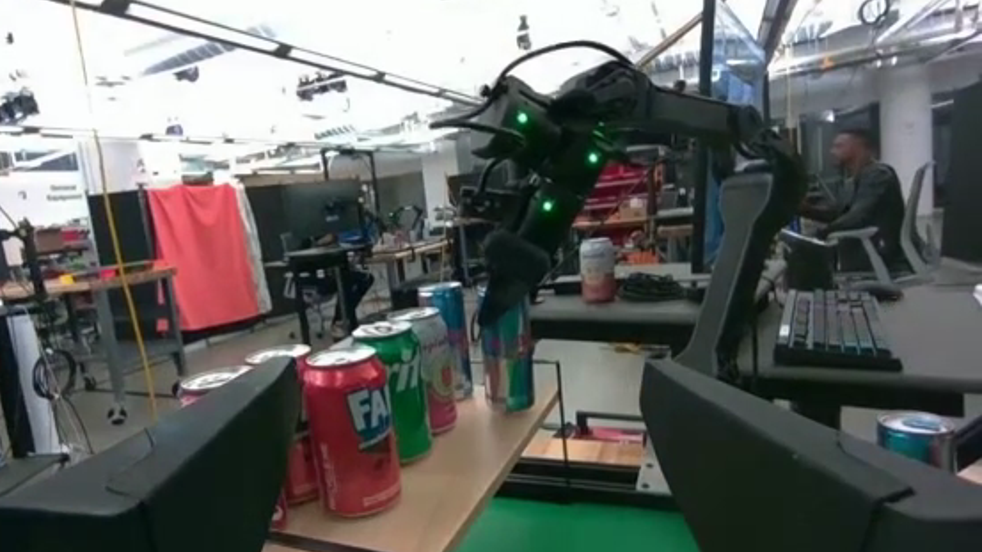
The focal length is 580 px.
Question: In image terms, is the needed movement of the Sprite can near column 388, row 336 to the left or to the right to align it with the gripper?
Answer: right

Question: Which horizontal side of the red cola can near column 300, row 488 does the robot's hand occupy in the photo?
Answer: right

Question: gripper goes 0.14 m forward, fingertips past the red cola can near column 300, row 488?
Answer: nope

